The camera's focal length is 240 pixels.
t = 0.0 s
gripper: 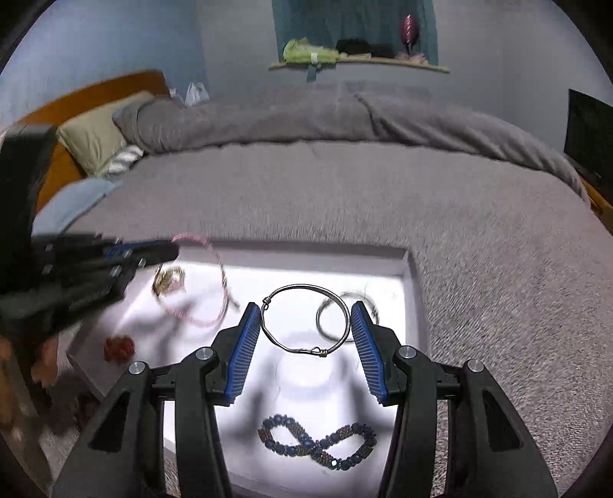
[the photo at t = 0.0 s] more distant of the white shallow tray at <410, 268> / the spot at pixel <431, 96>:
the spot at pixel <431, 96>
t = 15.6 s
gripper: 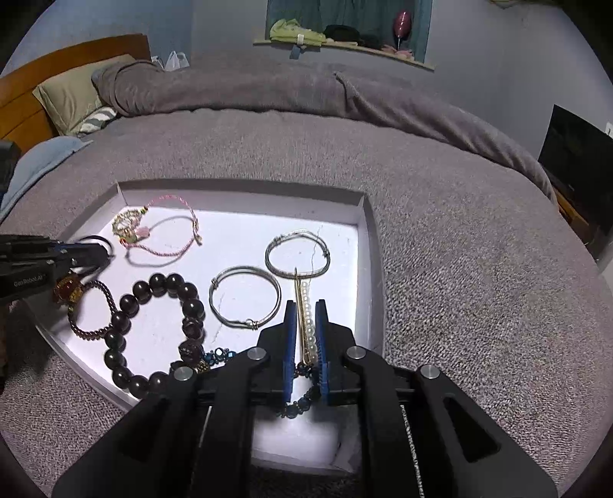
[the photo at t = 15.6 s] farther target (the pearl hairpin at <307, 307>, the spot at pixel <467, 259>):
the spot at pixel <467, 259>
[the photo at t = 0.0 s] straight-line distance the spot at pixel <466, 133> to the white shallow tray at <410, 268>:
0.531 m
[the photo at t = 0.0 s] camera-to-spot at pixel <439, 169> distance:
0.388 m
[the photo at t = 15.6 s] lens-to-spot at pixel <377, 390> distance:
0.060 m
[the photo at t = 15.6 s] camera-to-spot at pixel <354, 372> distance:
0.073 m
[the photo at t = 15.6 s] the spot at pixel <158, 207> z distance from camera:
0.226 m
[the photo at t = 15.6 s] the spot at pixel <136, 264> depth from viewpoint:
0.167 m
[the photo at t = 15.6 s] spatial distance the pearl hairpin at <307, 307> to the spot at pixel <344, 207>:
0.093 m
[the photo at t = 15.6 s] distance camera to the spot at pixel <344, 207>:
0.195 m
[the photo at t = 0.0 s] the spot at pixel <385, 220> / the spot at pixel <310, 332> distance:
0.175 m
